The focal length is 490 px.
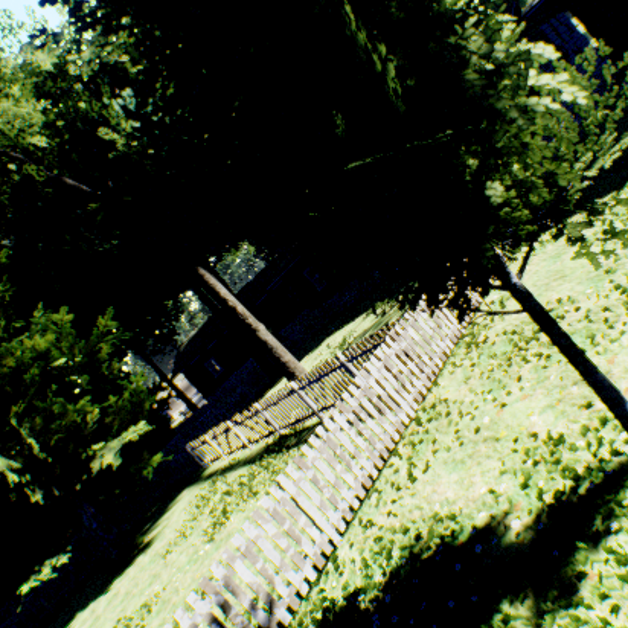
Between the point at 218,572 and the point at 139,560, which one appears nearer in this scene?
the point at 218,572

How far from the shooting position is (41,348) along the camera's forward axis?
1763 centimetres

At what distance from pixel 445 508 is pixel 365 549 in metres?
1.47

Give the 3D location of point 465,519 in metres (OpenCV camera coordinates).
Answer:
(1.71, 2.24, 5.63)

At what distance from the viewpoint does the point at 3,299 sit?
16985 millimetres

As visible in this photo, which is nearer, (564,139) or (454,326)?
(564,139)

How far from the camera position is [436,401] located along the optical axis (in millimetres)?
8678

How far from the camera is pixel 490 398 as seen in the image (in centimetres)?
733

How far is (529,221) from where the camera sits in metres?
4.18

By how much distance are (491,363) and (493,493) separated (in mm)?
2929

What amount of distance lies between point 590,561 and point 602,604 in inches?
12.8

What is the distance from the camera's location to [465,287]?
4.48 meters

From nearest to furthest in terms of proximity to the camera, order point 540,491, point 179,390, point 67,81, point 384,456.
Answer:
point 540,491, point 384,456, point 67,81, point 179,390

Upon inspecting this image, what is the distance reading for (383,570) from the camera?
5.98 meters

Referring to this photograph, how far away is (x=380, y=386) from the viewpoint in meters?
8.86

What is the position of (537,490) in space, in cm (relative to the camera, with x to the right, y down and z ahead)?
(222, 171, 493)

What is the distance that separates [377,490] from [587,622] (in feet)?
14.3

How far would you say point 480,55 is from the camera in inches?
98.3

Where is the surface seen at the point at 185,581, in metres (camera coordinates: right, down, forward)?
(-2.78, 5.80, 11.70)

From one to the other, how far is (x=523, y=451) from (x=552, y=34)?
23159 mm

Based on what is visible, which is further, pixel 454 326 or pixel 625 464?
pixel 454 326

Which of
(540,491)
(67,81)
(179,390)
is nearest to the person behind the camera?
(540,491)

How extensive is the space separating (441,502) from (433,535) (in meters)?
0.53
